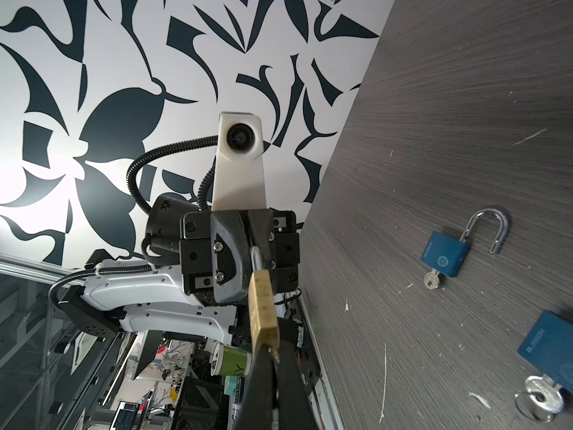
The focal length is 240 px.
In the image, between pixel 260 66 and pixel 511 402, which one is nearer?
pixel 511 402

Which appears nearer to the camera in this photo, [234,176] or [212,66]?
[234,176]

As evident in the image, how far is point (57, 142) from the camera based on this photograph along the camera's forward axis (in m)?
0.58

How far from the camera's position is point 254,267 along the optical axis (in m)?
0.12

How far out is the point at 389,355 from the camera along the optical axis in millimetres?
293

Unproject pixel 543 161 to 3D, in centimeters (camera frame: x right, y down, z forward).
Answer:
(21.2, -4.2, 21.2)

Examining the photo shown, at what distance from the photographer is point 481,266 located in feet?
0.76

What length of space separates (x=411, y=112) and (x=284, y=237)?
314mm

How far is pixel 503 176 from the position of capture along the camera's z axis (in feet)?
0.78

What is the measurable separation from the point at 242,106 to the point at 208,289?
0.55 m

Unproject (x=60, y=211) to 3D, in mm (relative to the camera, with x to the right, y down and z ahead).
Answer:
(-629, -8, 637)

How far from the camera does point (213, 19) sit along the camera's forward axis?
0.56 m

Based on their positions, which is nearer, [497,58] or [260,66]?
[497,58]

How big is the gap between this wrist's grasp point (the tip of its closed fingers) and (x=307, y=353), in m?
0.41

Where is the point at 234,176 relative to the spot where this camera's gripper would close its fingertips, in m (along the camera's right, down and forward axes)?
(-0.038, -0.081, 0.103)

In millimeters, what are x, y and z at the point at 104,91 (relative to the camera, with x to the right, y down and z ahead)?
(-444, -281, 566)

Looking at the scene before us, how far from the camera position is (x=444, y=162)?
0.30m

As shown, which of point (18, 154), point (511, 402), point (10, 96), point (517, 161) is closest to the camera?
point (511, 402)

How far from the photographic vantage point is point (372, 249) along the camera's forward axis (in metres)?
0.38

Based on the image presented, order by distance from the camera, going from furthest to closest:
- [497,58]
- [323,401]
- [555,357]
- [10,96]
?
[10,96] > [323,401] > [497,58] > [555,357]

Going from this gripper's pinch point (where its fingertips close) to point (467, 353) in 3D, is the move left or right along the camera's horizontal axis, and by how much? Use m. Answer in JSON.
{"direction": "right", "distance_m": 0.165}

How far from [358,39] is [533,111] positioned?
522 mm

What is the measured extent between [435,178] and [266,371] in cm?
31.5

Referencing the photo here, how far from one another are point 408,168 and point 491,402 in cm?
26.0

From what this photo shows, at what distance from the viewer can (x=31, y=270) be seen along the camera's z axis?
66.0cm

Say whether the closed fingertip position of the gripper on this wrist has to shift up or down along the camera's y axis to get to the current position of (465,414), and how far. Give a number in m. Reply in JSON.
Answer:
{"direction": "down", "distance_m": 0.105}

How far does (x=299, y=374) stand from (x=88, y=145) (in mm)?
764
